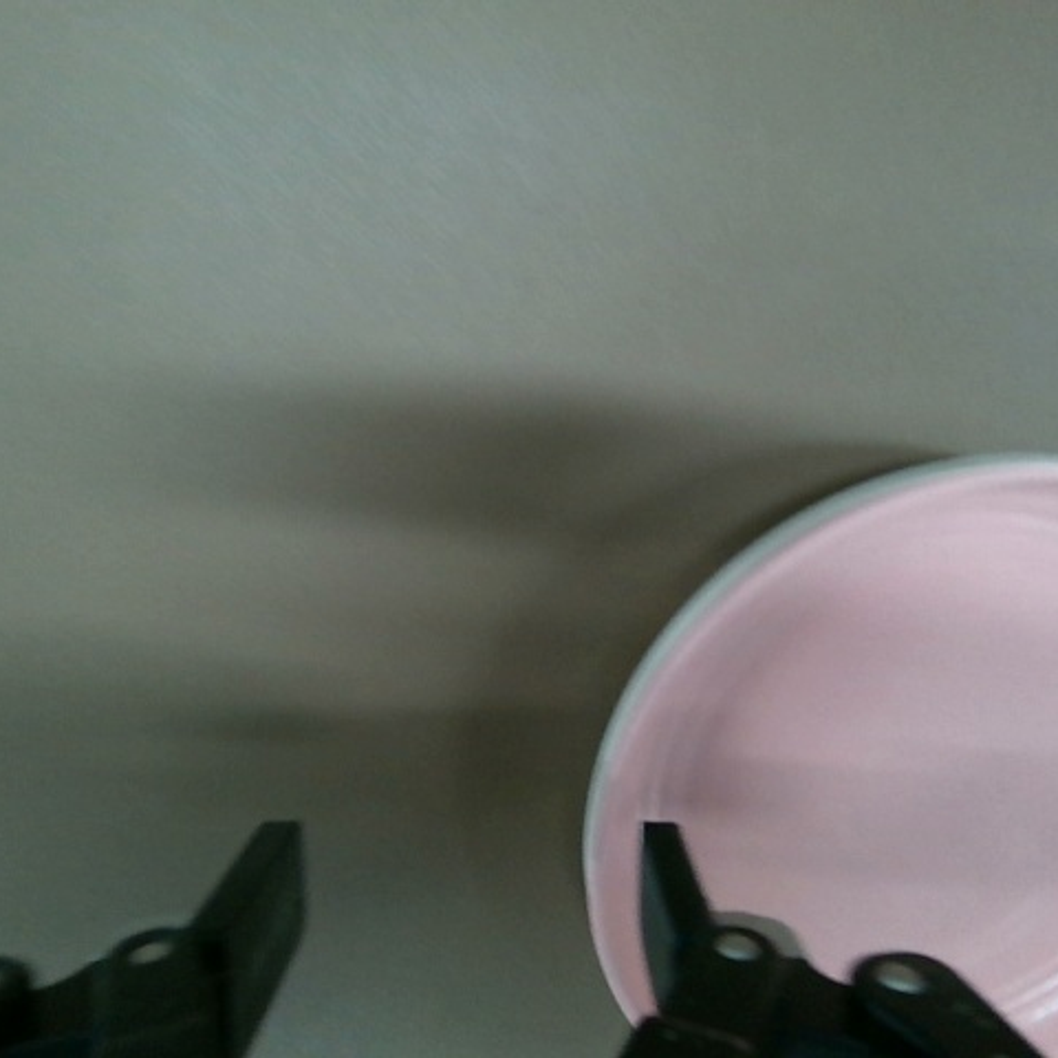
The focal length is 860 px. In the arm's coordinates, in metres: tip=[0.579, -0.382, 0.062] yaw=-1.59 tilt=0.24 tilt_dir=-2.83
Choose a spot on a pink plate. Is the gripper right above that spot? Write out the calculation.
Pink plate: at (924, 728)
Where the gripper would land: (463, 691)
Offset right in the picture ≈ 0.126 m
Offset up in the picture ≈ -0.016 m
Picture right, in the arm's axes = (cos(yaw), sin(yaw)) = (cos(-1.59), sin(-1.59)) = (-0.019, -1.000)
Picture up, in the arm's axes = (-sin(yaw), cos(yaw)) = (1.000, -0.019)
Move = offset right * picture right + offset up * picture up = 0.126 * (-0.019, -1.000) + (-0.016) * (1.000, -0.019) = (-0.018, -0.126) m
Target = tip + move = (0.579, -0.382) + (-0.018, -0.126) = (0.561, -0.508) m
Distance to move = sqrt((-0.018)^2 + (-0.126)^2) = 0.127 m
Lined up (within 0.02 m)? 0.127 >= 0.02, so no
